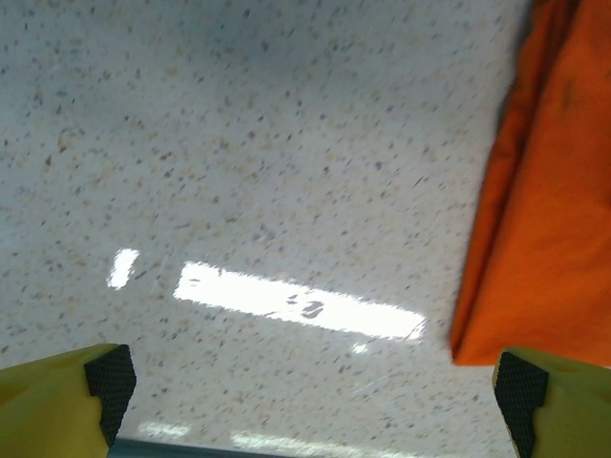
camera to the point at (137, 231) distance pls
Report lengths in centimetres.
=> The point at (137, 231) sits about 18.6 cm away.
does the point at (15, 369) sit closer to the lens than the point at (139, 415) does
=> yes
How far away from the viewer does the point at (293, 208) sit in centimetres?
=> Somewhere near 19.4 cm.
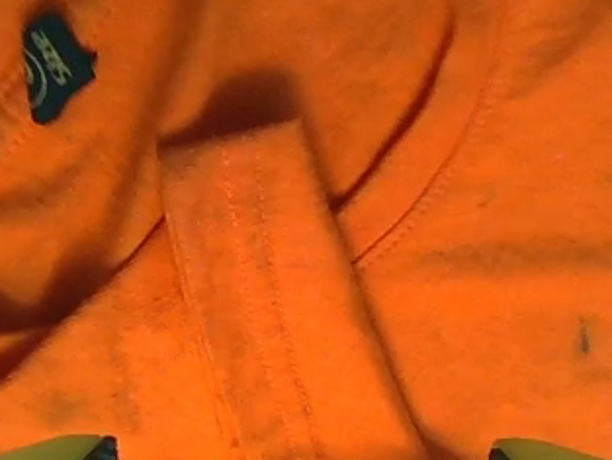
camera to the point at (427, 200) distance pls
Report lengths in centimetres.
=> The point at (427, 200) sits about 18.5 cm away.
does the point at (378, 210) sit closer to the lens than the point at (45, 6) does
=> no
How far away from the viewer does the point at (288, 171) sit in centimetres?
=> Somewhere near 16.0 cm.
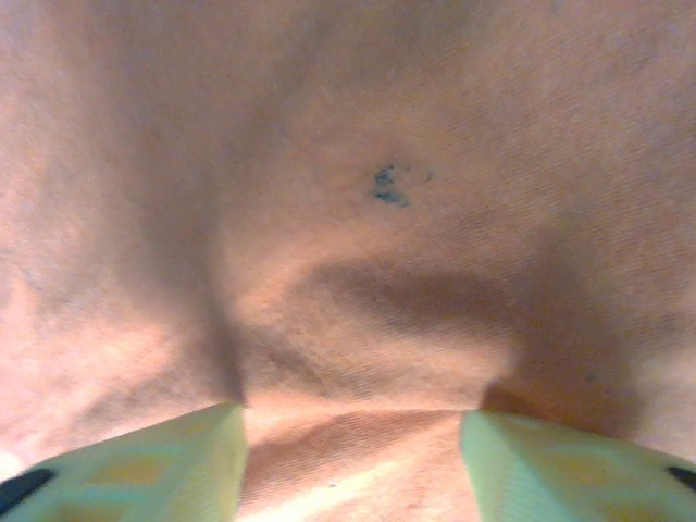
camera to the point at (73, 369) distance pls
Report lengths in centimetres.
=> The point at (73, 369) sits about 12.2 cm away.
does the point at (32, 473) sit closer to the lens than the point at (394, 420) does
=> yes
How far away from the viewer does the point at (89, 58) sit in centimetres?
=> Somewhere near 7.9 cm.
